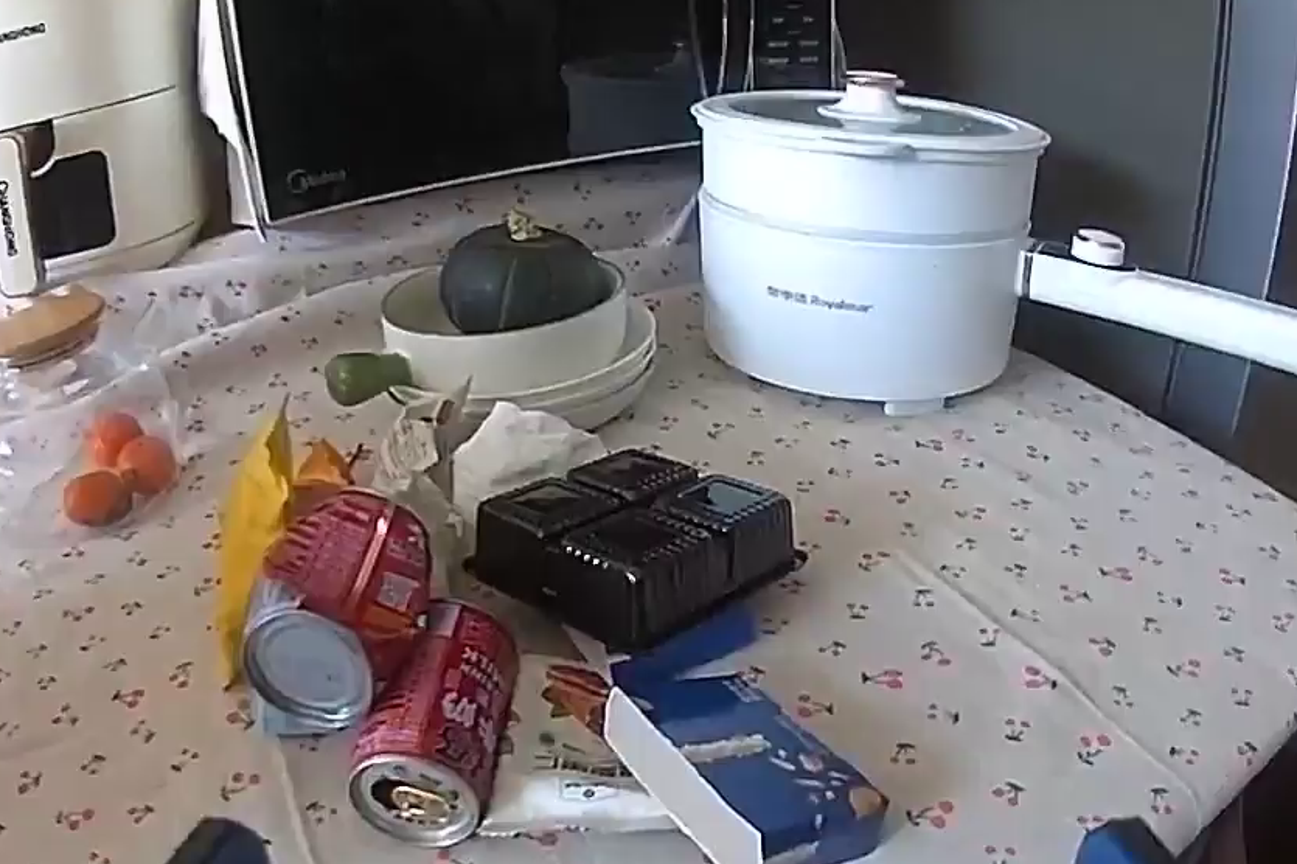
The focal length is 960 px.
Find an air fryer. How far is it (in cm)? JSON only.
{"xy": [59, 98], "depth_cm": 52.0}
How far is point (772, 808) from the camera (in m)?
0.285
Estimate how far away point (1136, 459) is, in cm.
53.7
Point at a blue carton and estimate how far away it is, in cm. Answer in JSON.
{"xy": [751, 774], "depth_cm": 30.0}
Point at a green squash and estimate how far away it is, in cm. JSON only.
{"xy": [525, 316], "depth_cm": 53.4}
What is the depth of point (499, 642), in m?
0.365
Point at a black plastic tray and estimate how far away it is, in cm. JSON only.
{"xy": [642, 526], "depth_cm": 38.7}
